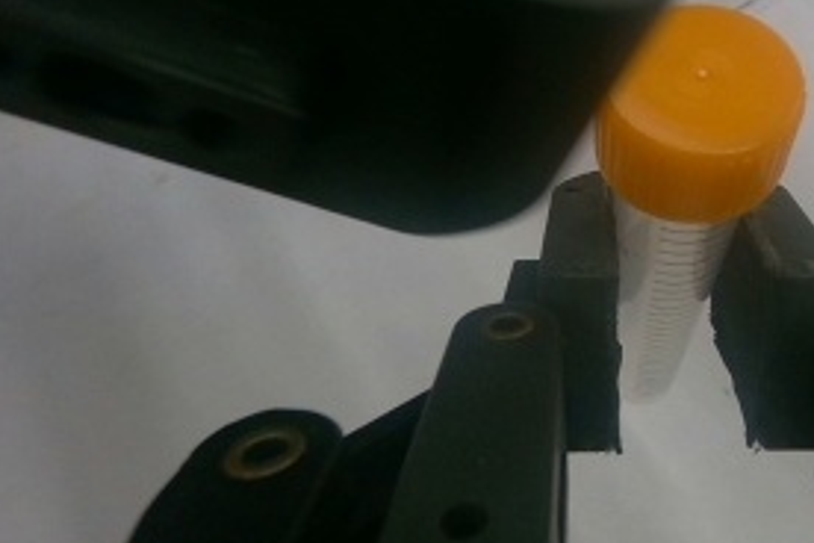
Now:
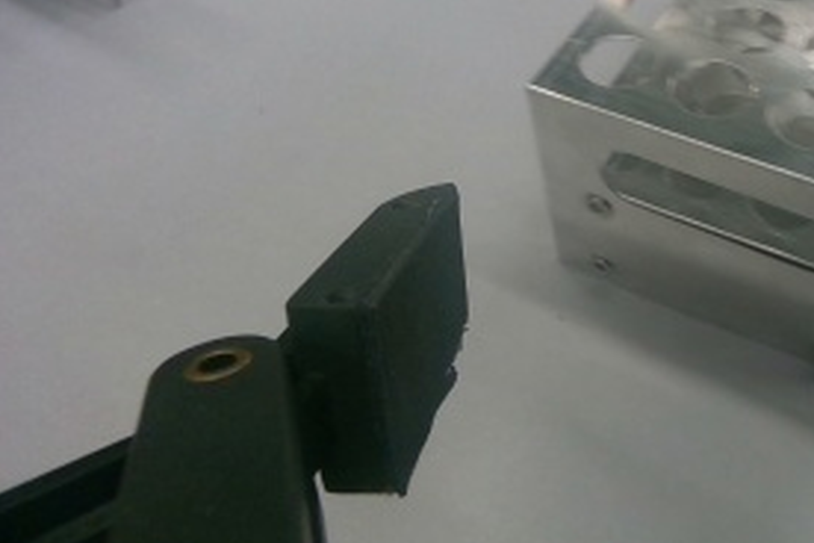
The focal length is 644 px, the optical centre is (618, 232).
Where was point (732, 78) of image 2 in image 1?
out of view
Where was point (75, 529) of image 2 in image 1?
on the gripper
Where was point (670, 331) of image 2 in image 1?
out of view
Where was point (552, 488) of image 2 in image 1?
out of view
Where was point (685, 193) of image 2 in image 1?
out of view
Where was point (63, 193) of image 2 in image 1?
hidden
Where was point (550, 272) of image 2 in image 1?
out of view
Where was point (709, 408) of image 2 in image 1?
out of view
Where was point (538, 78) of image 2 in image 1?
out of view
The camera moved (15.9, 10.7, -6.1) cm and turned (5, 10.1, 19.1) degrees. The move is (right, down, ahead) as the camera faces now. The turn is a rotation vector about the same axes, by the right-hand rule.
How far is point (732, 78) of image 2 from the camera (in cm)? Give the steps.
Match in image 1: out of view, so can't triangulate
Depth by eye ≈ 14.9 cm
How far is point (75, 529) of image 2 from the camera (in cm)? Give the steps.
Match in image 1: it moves with the camera, so can't triangulate
Depth by eye ≈ 5.7 cm
